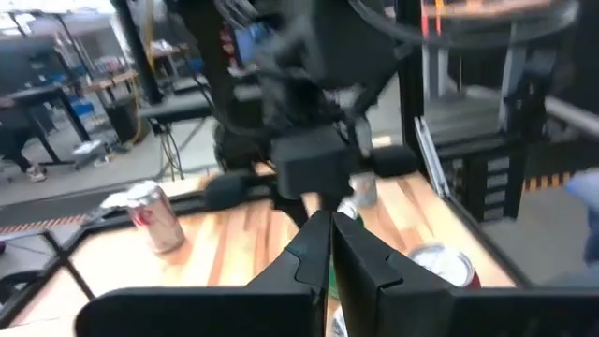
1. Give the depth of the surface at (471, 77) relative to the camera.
about 3.05 metres
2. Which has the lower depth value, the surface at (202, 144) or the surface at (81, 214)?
the surface at (81, 214)
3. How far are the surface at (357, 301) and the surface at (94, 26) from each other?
about 5.36 metres
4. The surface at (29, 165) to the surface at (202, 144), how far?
about 2.22 metres
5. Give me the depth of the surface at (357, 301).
about 0.07 metres
